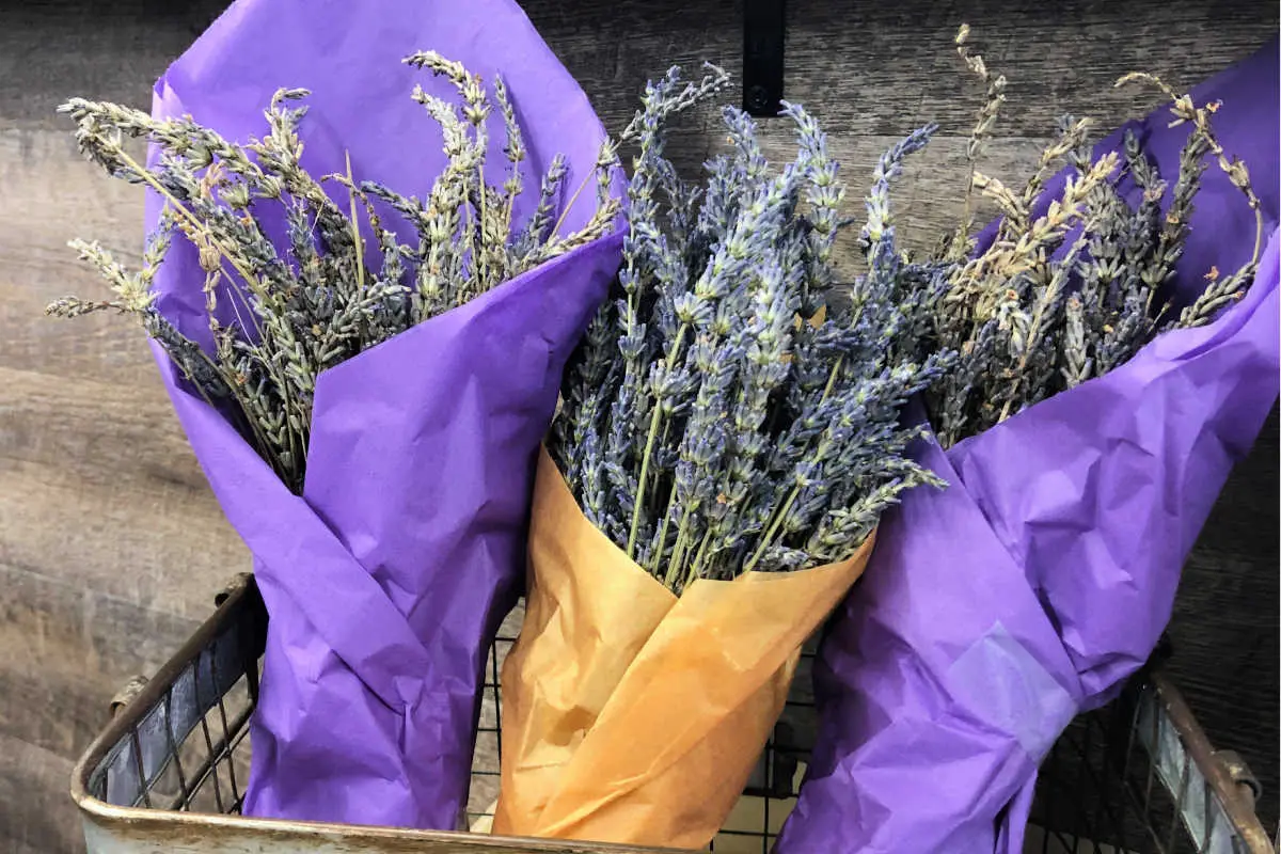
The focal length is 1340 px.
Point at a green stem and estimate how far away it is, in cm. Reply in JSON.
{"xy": [648, 447], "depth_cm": 49.7}
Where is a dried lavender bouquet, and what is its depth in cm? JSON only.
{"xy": [320, 248], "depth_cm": 57.2}
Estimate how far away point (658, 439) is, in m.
0.51
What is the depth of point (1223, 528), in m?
0.68
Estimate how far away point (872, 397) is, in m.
0.49
